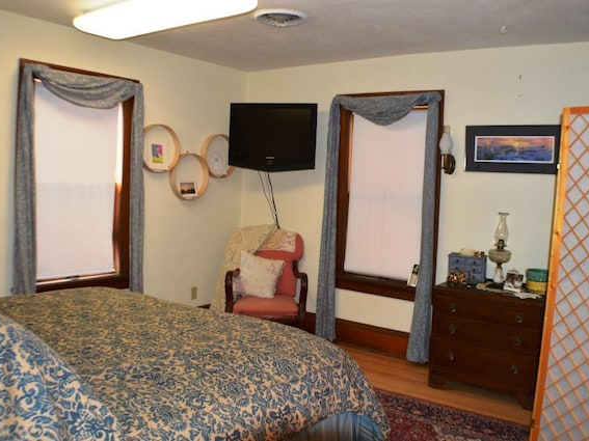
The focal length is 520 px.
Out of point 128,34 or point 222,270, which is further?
point 222,270

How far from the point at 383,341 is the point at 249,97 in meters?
2.77

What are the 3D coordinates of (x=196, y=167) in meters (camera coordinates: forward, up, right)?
(4.93, 0.50, -0.91)

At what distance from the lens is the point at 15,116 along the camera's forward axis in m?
3.67

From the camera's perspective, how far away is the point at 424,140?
436 centimetres

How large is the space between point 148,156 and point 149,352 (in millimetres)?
2627

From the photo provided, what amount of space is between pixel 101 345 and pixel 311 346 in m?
0.91

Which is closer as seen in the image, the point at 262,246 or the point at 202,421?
the point at 202,421

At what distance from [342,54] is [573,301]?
2.68 meters

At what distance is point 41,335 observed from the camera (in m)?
2.31

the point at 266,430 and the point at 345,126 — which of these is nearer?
the point at 266,430

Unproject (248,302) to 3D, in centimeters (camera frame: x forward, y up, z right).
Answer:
(441, -69, -38)

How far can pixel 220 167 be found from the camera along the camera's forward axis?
16.9 feet

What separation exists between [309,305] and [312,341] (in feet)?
8.48

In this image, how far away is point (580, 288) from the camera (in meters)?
2.72

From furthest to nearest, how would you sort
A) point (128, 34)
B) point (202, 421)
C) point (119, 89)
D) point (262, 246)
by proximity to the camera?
point (262, 246) > point (119, 89) > point (128, 34) > point (202, 421)

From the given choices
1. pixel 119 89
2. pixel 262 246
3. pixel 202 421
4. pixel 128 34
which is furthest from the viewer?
pixel 262 246

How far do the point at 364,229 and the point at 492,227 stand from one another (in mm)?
1150

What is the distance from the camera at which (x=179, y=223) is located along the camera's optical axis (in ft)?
15.9

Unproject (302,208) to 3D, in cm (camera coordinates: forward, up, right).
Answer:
(507, 12, 8)

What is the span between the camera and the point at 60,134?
399 cm

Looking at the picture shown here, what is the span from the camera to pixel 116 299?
2989 millimetres

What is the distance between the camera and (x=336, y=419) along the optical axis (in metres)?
2.34
